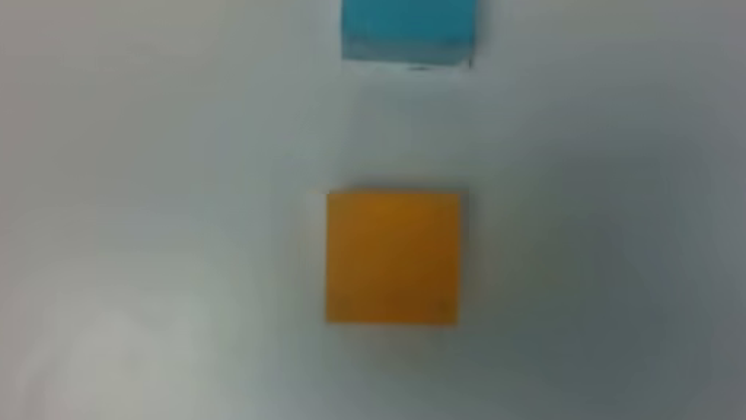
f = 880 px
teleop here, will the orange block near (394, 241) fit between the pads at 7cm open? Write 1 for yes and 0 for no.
1
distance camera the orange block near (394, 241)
roughly 10.4in
